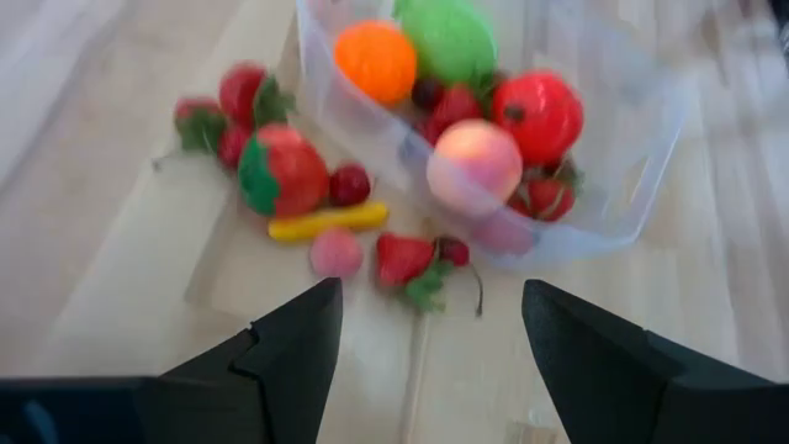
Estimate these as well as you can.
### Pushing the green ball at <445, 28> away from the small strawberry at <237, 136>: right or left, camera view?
Right

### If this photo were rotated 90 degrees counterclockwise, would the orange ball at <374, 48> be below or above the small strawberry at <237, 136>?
Above

